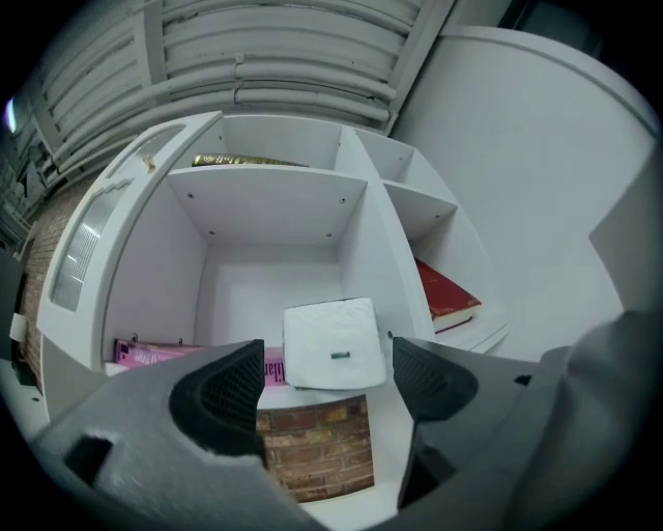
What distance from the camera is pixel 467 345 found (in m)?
0.174

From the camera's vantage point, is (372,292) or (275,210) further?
(275,210)

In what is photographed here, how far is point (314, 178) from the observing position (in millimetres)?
260

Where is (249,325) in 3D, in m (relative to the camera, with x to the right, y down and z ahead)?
(-0.197, 0.144, 0.334)

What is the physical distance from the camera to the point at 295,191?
0.279 metres

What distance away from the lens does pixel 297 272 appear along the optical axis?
1.376 feet

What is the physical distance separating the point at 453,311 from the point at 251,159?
46.0cm

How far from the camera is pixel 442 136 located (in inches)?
25.60

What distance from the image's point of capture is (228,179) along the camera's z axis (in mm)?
228

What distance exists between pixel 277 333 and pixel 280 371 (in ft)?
0.741

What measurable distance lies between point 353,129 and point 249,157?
37.0cm

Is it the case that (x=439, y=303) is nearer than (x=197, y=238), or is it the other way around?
(x=439, y=303)

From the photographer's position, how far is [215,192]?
0.799 ft

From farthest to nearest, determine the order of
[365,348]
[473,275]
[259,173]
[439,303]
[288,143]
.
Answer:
[288,143] → [473,275] → [439,303] → [259,173] → [365,348]

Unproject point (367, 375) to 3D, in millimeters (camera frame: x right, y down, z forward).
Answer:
(27, 86, 104)

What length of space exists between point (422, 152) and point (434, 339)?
1.161 metres

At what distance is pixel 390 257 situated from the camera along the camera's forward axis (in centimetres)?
22.2

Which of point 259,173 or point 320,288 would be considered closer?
point 259,173

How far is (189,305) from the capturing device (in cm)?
28.0

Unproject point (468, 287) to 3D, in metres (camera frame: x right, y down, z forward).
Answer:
(0.349, 0.059, 0.323)

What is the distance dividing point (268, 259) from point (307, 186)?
0.763ft

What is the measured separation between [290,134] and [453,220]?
1.837 ft

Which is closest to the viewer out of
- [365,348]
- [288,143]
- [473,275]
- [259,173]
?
[365,348]
